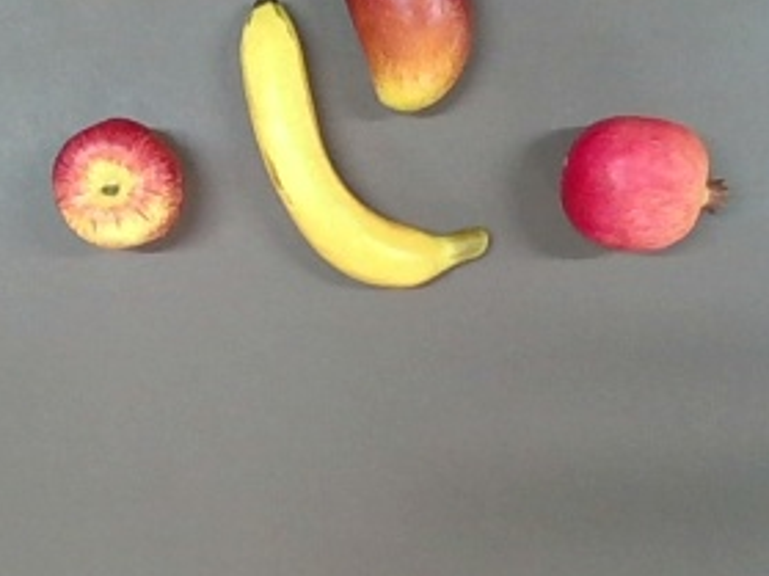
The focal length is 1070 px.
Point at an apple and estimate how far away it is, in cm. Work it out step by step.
Pixel: (117, 169)
Edges: (53, 183), (183, 183)
Span in pixels = 183 - 53 = 130 px
Physical span: about 7.1 cm
Depth = focal length * physical span / span in pixels = 1070 * 7.1 / 130 = 58.4 cm
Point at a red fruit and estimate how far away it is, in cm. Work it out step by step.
Pixel: (638, 186)
Edges: (643, 117), (643, 249)
Span in pixels = 249 - 117 = 132 px
Physical span: about 7.0 cm
Depth = focal length * physical span / span in pixels = 1070 * 7.0 / 132 = 56.7 cm
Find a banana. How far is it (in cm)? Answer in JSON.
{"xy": [370, 246], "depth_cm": 60.8}
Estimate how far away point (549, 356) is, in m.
0.643
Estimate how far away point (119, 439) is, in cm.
66.7
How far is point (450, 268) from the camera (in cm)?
64.0
